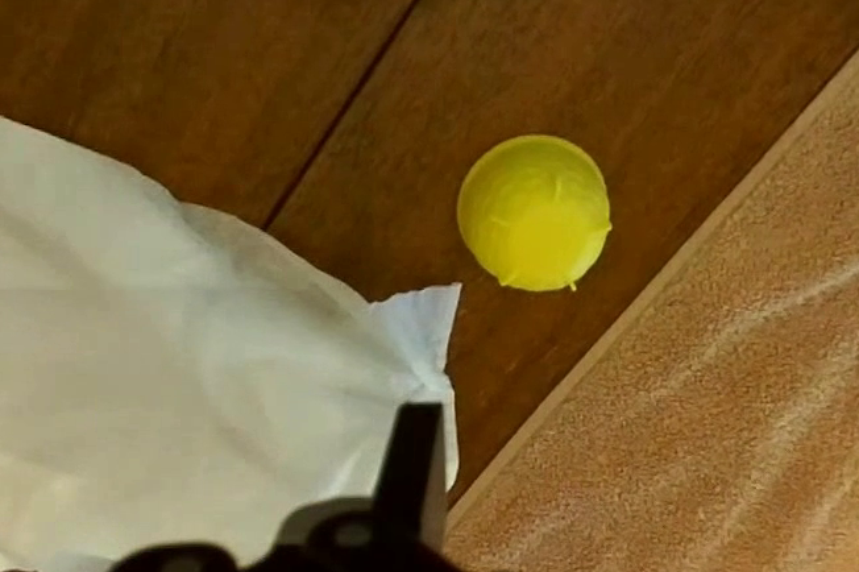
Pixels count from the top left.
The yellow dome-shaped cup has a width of 58 mm.
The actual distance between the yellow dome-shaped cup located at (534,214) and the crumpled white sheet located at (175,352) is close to 145 mm.
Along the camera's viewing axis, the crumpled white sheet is 363 mm out.
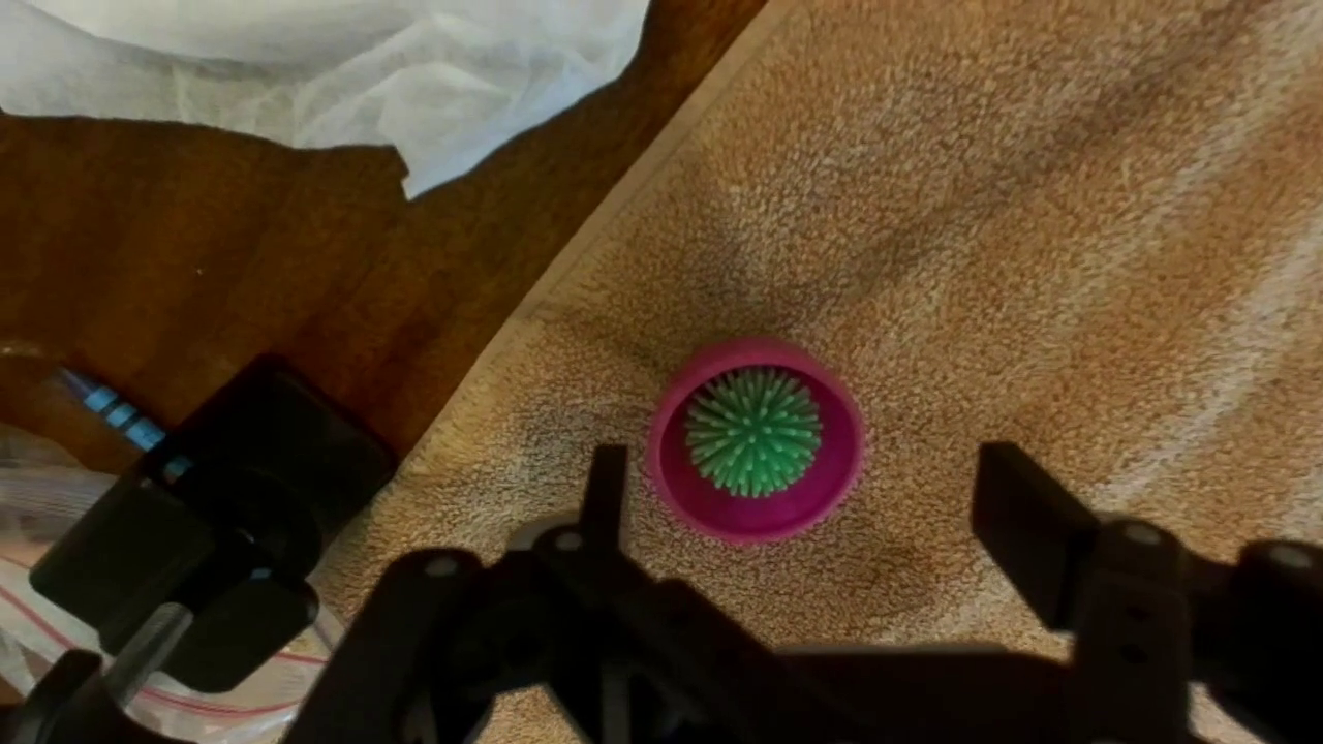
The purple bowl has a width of 58 mm.
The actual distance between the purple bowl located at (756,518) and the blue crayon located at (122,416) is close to 195 mm.
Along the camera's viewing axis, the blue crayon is 232 mm out.
